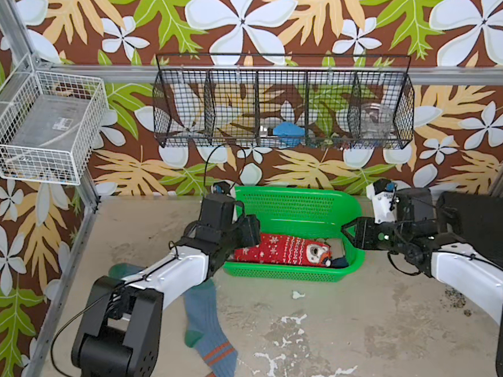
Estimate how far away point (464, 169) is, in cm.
119.3
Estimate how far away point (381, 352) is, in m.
0.937
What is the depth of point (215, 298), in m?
1.019
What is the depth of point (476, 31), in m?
0.891
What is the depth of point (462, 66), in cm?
95.3
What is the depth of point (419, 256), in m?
0.709
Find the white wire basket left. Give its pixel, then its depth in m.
(41, 128), 0.862 m
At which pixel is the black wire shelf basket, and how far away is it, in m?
(209, 100), 0.988 m
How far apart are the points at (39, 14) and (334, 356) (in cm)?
94.7
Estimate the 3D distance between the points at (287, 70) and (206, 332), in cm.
61.2
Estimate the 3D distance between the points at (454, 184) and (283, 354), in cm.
72.8
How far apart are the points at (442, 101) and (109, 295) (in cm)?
89.3
